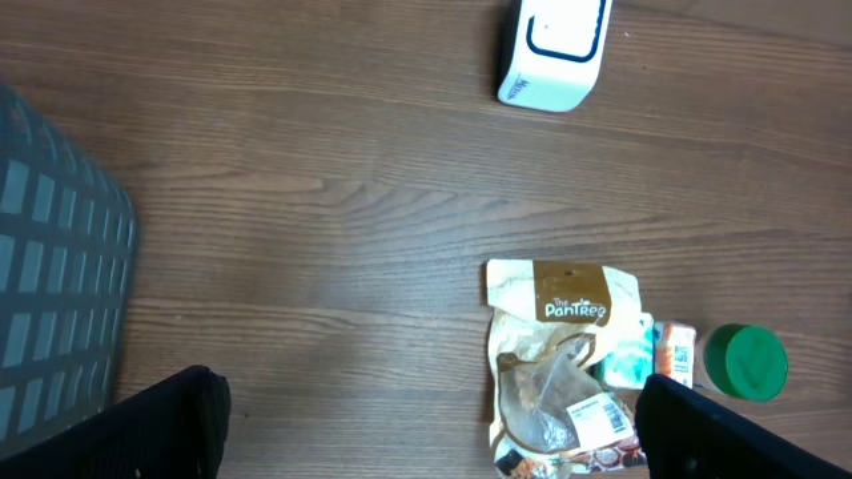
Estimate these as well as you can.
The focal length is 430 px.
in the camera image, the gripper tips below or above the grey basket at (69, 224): below
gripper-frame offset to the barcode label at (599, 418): right: 0.15 metres, down: 0.23 metres, forward: 0.19 metres
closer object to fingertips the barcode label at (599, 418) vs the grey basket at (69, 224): the grey basket
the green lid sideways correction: right: 0.28 metres
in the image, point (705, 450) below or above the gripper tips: below
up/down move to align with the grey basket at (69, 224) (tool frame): down: 0.03 metres
